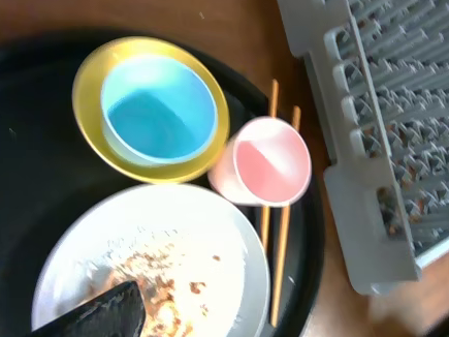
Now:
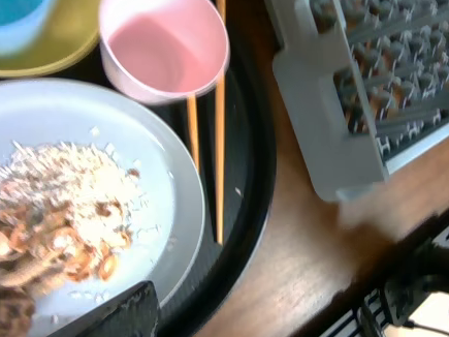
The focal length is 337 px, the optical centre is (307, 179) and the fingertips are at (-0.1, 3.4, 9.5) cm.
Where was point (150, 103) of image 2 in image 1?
[240, 204]
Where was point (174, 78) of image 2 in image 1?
[267, 190]
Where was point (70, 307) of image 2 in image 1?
out of view
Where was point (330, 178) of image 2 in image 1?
[367, 272]
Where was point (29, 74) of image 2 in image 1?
[171, 181]
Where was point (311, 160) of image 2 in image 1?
[349, 256]
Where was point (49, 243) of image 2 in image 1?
[155, 313]
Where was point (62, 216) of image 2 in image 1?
[166, 291]
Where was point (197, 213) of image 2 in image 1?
[261, 297]
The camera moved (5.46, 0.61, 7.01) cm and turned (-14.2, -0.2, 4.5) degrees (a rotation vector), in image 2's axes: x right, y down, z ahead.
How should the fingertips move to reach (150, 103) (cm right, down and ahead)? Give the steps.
Same point in image 1: (240, 204)
Lens distortion: small
Corrected for the turn = (240, 204) rotated by (14.2, 0.2, -4.5) degrees = (239, 125)
Parallax in x = 239 − 150 = 89 px
Pixels from centre = 239 − 307 = -68 px
Depth = (focal length × move right − pixels from centre × move ahead) ÷ parallax = (337 × 5.46 − (-68) × 7.01) ÷ 89 = (1840.02 − (-476.68)) ÷ 89 = 2316.7 ÷ 89 = 26.0 cm
Right of the camera = (x − centre x) × depth ÷ focal length = (150 − 307) × 26.0 ÷ 337 = -12.1 cm
Down from the camera = (y − centre y) × depth ÷ focal length = (103 − 179) × 26.0 ÷ 337 = -5.9 cm
Offset = (right, down, depth) − fingertips = (-12.1, -5.9, 26.0) − (-0.1, 3.4, 9.5) = (-12.0, -9.3, 16.5) cm
Between the fingers? no
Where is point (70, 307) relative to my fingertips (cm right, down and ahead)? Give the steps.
Same point in image 1: out of view, so can't triangulate
Depth by eye ≈ 24.2 cm
Right of the camera ≈ -17.3 cm
Down from the camera ≈ 9.3 cm
Offset = (right, down, depth) − fingertips = (-17.3, 9.3, 24.2) − (-0.1, 3.4, 9.5) = (-17.2, 5.9, 14.7) cm
Between the fingers? no
